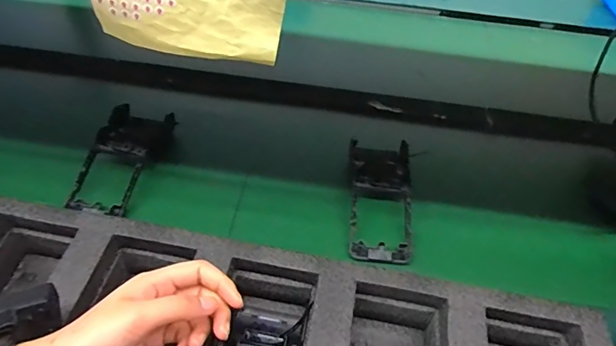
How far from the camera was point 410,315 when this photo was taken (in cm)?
42.9

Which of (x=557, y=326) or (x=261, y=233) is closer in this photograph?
(x=557, y=326)

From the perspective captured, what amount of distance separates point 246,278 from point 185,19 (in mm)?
244

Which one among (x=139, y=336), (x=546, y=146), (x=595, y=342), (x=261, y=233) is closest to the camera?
(x=139, y=336)

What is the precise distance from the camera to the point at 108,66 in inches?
30.37

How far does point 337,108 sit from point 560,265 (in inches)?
15.22

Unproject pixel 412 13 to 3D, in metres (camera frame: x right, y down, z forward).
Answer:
(0.222, -0.338, 0.964)

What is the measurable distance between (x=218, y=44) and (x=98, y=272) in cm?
23.7

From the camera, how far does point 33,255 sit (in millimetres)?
488

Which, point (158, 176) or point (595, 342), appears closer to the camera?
point (595, 342)

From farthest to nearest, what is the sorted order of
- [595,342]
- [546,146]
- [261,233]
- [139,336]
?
1. [546,146]
2. [261,233]
3. [595,342]
4. [139,336]

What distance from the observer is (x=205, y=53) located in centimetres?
32.7

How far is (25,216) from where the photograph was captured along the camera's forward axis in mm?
440

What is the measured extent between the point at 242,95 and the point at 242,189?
0.672ft

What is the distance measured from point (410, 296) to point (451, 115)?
38.3 centimetres

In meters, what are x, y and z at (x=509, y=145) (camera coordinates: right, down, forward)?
(0.301, -0.042, 0.680)

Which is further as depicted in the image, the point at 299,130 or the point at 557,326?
the point at 299,130

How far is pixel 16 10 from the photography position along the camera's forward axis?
1.018 m

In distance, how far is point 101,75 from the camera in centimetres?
77.2

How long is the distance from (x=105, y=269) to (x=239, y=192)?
207 mm

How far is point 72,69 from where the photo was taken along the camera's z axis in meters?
0.790

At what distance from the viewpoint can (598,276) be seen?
20.24 inches

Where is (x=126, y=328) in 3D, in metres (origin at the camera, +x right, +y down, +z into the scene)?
(-0.120, 0.103, 0.299)
